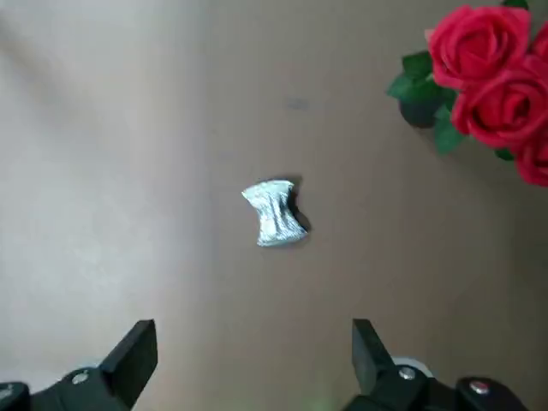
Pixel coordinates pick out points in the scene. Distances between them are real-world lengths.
A straight line from point (227,196) to point (503,367) would be 643 mm long.
Point (1,223) is at a depth of 679 mm.
The camera is separated from point (39,227) by 675 mm.
The distance from the camera to point (205,284) is 670 mm.
The segment joining point (39,227) and point (1,223) has a length of 83 mm.
A straight line from point (198,187) to point (205,284) would be 198 mm long.
Looking through the camera, point (227,196) is about 643 mm away.
